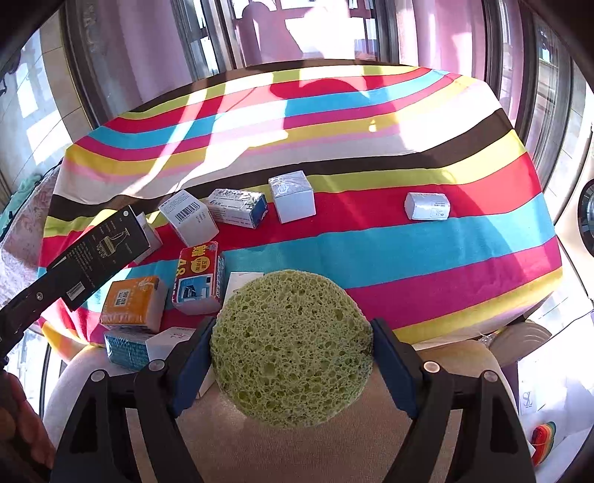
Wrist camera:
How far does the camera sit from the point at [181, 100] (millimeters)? It's 434mm away.
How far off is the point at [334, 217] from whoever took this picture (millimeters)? Somewhere near 237mm.
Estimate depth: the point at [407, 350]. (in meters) Roughly 0.080m.
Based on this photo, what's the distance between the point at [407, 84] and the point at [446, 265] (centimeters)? 44.6cm
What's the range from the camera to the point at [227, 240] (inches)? Around 9.5in.
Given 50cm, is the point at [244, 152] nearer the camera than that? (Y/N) Y.
